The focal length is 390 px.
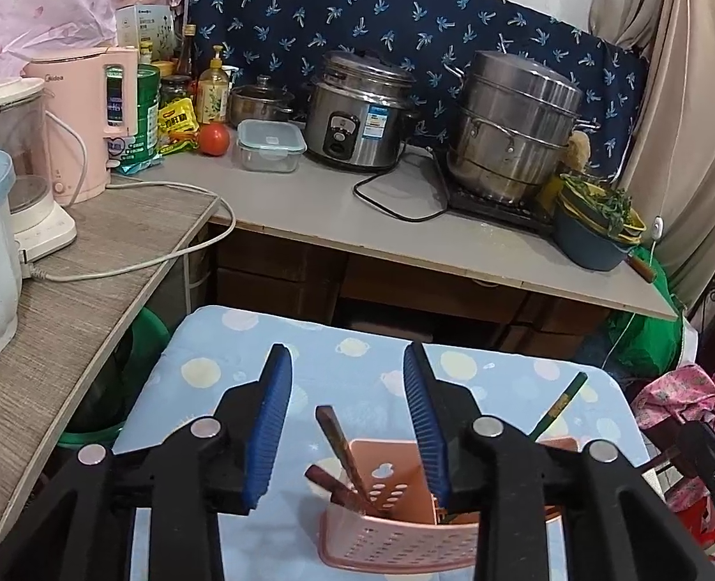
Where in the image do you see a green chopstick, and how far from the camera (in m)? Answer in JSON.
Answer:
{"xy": [560, 405], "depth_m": 0.252}

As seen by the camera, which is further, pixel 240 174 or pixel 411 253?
pixel 240 174

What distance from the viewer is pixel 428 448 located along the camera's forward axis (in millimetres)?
87

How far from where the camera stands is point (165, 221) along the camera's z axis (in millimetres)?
536

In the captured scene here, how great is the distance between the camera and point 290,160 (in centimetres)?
80.3

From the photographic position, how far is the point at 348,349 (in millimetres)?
517

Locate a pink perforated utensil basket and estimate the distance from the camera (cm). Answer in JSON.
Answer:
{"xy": [397, 535], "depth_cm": 22.5}

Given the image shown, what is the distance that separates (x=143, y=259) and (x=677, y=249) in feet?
5.26

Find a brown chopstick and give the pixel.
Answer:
(336,440)

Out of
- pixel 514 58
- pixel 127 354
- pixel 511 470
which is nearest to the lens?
pixel 511 470

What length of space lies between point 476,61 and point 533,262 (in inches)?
18.00

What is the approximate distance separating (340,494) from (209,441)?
0.10 meters

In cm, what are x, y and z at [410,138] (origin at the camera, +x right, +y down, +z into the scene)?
(17.0, -47.2, 115.8)

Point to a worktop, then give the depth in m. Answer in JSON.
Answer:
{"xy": [378, 219], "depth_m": 0.748}

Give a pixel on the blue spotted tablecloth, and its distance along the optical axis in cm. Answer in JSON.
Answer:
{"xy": [218, 373], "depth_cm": 43.8}

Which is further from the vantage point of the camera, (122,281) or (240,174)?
(240,174)

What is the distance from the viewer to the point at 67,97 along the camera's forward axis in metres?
0.41

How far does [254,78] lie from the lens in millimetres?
1064

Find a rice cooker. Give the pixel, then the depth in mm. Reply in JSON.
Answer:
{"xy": [359, 120], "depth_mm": 812}

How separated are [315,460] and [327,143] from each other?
69.3 cm

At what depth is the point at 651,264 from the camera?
1.08m

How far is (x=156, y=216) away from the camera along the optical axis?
1.768 ft

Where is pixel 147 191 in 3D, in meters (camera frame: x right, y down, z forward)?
(-0.364, -0.165, 0.594)
